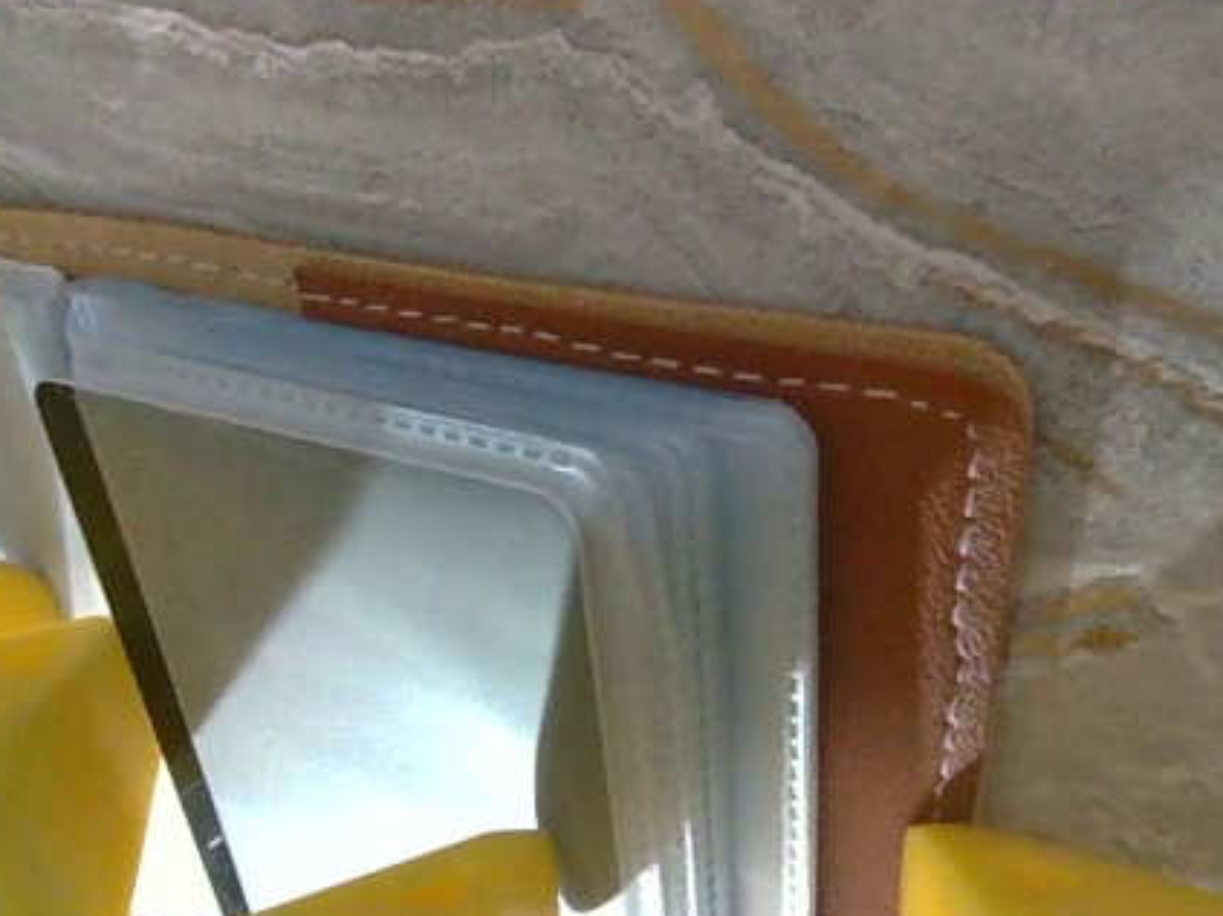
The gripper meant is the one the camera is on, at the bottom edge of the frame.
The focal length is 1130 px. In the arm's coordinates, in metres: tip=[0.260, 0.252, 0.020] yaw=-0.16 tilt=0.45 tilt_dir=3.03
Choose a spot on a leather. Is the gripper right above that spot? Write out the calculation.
Leather: at (917, 417)
Going straight down, the gripper lands at: (739, 876)
Gap right in the picture ≈ 0.011 m
Gap up in the picture ≈ 0.040 m
Picture right, in the arm's axes = (cos(yaw), sin(yaw)) = (cos(-0.16), sin(-0.16)) = (0.987, -0.159)
Picture up, in the arm's axes = (-sin(yaw), cos(yaw)) = (0.159, 0.987)
Move = gap right × picture right + gap up × picture up = 0.011 × (0.987, -0.159) + 0.040 × (0.159, 0.987) = (0.017, 0.038) m
Target = tip + move = (0.260, 0.252) + (0.017, 0.038) = (0.277, 0.290) m
Distance to move = √(0.017² + 0.038²) = 0.042 m
Lined up (within 0.02 m)? 0.042 ≥ 0.02, so no
